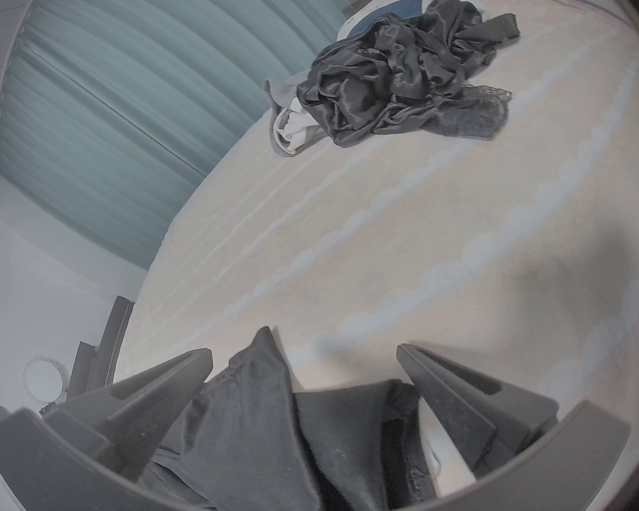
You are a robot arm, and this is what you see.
Range to point (324, 142)?

27.1 cm

How far away from the viewer does point (155, 123) sit?

101.7 cm

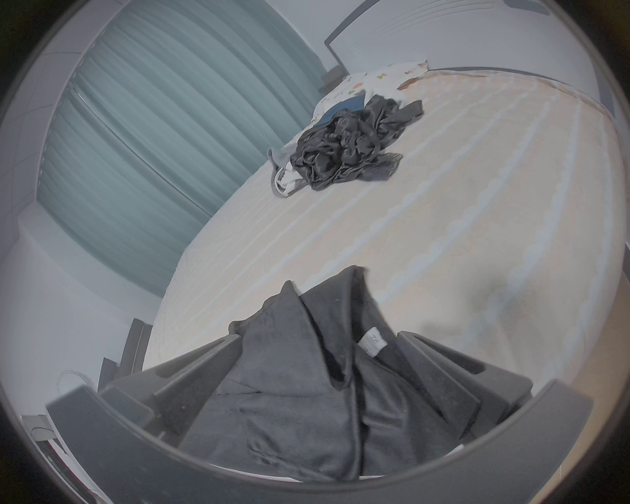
Range to point (225, 158)?

129.2 cm

How far away from the viewer does point (363, 202) sit?

25.6 cm

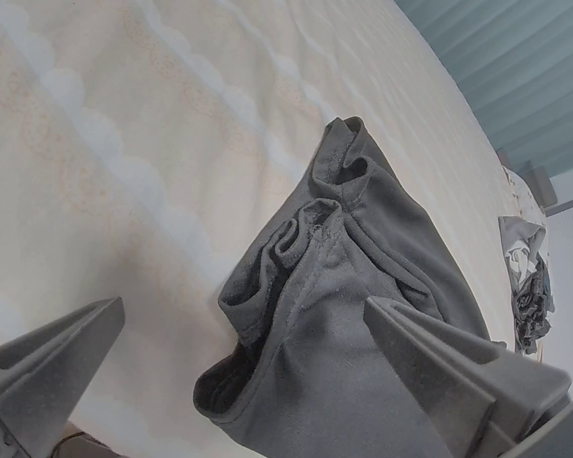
Range to point (350, 29)?

31.3 cm

How far away from the viewer does point (474, 201) sit?

47.9 cm

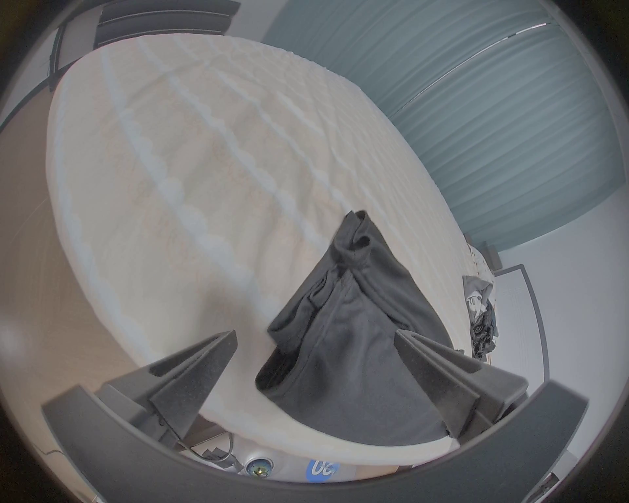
Range to point (198, 138)?

11.9 cm

How far away from the viewer does point (365, 226) sit?

19.2 cm

